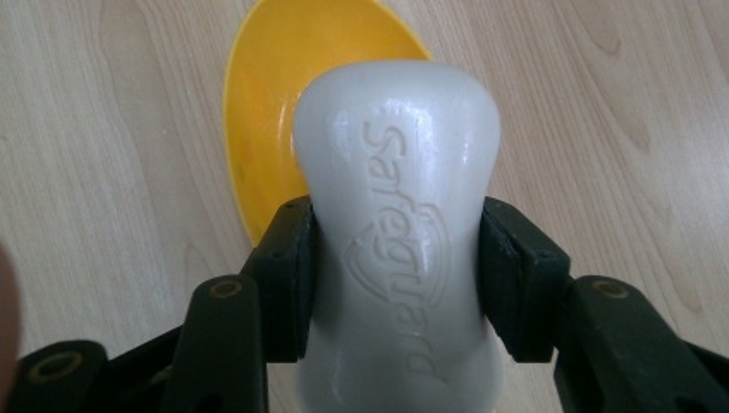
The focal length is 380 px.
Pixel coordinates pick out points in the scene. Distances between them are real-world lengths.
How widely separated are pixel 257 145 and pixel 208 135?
2.19 inches

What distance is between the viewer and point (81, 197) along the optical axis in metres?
0.168

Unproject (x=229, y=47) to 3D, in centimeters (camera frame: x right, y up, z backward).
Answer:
(-6.3, 7.4, -17.4)

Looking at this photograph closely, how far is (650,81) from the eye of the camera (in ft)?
0.608

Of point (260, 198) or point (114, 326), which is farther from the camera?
point (114, 326)

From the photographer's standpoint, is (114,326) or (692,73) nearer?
(114,326)

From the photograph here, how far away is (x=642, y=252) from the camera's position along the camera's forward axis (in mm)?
182

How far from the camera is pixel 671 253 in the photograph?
0.599ft

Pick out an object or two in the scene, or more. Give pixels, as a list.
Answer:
- small yellow bowl (284,104)

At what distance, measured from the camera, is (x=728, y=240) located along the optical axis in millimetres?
185

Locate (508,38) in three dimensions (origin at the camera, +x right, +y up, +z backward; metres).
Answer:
(0.071, 0.082, -0.182)

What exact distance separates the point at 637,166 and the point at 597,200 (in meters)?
0.027

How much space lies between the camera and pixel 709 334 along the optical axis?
182mm

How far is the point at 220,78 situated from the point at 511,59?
5.49 inches

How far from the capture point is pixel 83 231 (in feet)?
0.548

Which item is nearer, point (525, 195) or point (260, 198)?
point (260, 198)

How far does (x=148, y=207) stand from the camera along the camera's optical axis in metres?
0.169

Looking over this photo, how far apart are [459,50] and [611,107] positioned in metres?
0.080
